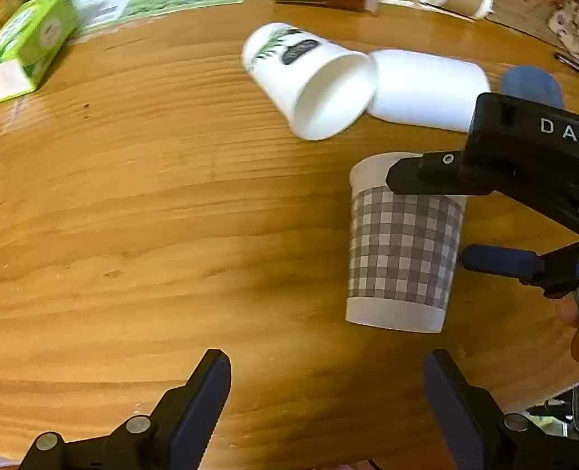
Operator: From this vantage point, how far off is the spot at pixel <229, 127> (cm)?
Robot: 24.3 centimeters.
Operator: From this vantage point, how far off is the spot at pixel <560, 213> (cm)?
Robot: 9.8 centimeters.
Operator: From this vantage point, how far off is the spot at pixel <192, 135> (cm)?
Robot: 23.9 centimeters.
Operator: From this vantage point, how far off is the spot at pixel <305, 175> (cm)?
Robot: 22.8 centimeters.
